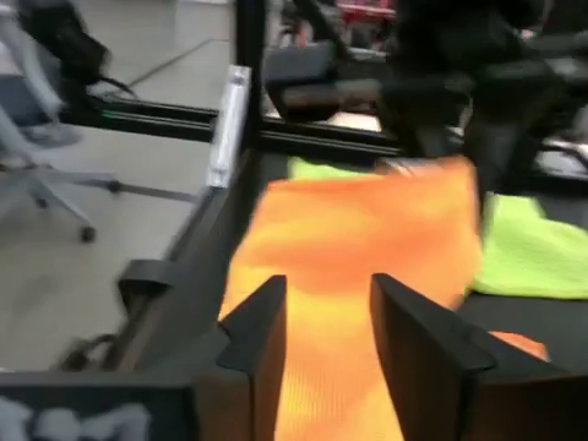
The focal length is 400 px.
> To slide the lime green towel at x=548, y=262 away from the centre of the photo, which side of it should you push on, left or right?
Left.
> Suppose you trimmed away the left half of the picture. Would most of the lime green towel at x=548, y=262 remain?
Yes.
